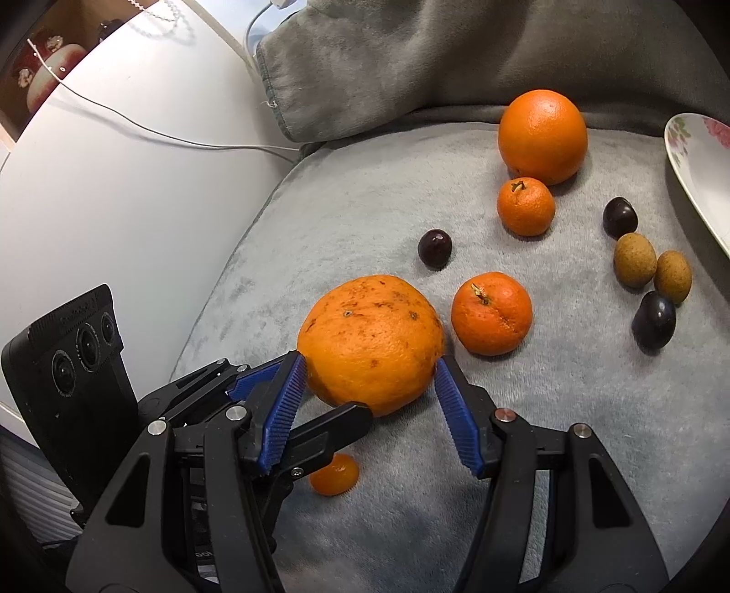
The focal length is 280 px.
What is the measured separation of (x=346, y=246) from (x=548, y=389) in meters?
0.181

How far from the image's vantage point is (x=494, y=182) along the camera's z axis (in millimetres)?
181

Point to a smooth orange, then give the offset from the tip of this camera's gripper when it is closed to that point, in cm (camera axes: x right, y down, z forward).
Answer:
(542,136), offset (10.1, -12.5, -0.6)

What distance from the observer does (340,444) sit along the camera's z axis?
0.335 feet

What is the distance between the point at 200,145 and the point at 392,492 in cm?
40.6

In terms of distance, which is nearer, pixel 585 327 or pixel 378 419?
pixel 585 327

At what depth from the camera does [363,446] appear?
13.7 cm

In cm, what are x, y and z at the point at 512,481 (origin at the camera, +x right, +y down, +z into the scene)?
(3.4, 4.5, 4.8)

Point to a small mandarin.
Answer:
[334,475]

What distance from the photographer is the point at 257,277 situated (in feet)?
0.921

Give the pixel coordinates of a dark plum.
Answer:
[654, 322]

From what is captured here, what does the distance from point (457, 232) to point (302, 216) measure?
177 mm

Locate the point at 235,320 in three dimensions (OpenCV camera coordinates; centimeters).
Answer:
(-13.5, 3.3, 26.3)

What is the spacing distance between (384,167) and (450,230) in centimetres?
11.8

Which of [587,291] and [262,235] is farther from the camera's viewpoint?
[262,235]

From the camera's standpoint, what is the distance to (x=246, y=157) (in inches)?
13.34

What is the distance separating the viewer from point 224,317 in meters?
0.278

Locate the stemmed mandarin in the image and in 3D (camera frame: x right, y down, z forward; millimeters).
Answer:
(492, 314), at (54, 11, 114)

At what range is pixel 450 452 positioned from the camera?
0.374 ft

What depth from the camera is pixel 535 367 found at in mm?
115

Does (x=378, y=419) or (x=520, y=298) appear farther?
(x=378, y=419)
